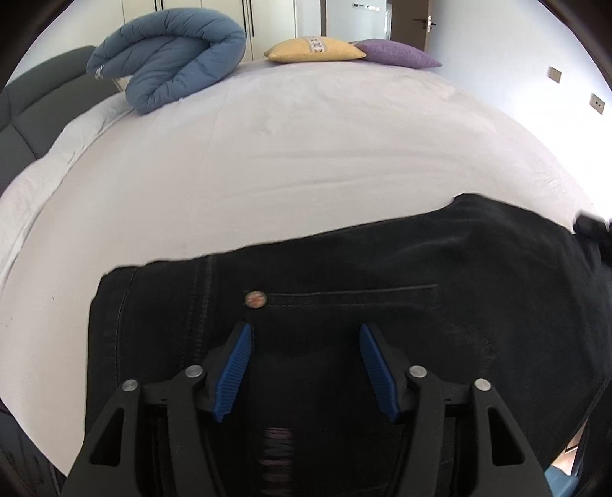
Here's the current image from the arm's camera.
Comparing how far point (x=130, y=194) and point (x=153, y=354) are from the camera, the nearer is point (x=153, y=354).
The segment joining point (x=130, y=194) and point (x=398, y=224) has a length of 306 mm.
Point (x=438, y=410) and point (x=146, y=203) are 290 mm apart.
